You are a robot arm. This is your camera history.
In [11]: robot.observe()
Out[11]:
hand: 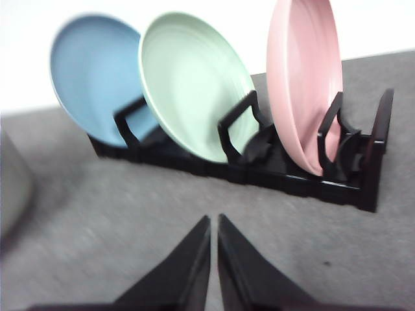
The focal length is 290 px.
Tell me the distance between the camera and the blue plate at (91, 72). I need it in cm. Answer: 44.2
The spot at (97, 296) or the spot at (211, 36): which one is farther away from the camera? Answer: spot at (211, 36)
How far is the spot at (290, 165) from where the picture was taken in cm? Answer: 32.9
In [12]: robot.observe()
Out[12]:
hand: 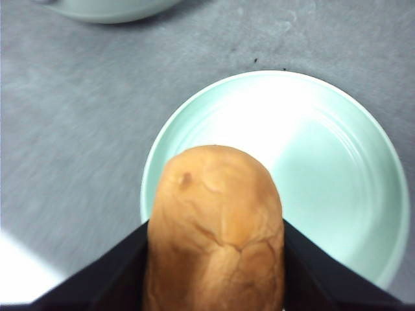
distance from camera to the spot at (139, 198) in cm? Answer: 26.1
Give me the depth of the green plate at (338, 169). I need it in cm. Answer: 24.4
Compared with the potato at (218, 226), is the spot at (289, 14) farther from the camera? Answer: Yes.
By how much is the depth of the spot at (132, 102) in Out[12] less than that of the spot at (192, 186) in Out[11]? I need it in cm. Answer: 8.7
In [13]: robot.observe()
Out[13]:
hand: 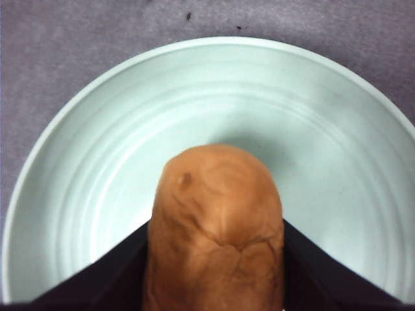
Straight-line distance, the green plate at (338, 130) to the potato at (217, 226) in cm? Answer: 8.6
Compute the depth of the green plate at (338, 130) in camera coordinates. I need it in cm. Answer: 14.2
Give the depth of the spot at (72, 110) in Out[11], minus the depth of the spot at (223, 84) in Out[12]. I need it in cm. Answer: 15.0
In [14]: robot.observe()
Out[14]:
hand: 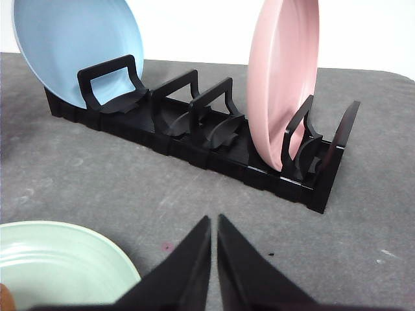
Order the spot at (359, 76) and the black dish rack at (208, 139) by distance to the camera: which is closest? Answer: black dish rack at (208, 139)
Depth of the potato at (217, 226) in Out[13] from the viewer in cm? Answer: 8.8
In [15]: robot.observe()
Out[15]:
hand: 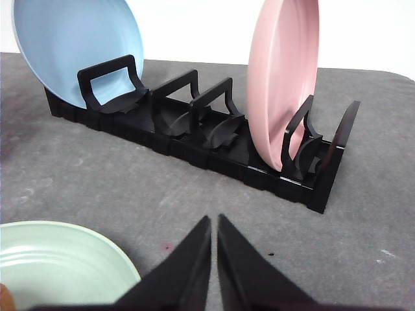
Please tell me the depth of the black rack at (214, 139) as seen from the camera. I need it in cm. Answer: 36.5
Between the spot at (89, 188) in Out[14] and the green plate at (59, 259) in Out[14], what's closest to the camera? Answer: green plate at (59, 259) in Out[14]
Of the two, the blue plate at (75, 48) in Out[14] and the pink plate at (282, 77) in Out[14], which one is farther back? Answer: blue plate
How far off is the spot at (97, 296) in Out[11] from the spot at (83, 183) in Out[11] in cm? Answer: 20.2
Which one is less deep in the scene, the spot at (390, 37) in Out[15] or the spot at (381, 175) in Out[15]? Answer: spot at (381, 175) in Out[15]
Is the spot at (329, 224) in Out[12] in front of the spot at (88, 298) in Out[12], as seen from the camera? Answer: No.
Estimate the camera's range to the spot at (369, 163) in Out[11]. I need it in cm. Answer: 26.0
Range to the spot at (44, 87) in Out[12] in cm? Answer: 29.4
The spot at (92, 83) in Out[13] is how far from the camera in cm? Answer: 13.5
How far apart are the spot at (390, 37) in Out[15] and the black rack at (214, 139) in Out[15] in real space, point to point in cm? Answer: 52.4
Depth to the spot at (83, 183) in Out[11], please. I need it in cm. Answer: 41.7
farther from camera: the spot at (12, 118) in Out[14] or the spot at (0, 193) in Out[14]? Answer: spot at (12, 118) in Out[14]
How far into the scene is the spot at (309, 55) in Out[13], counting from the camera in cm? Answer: 12.7
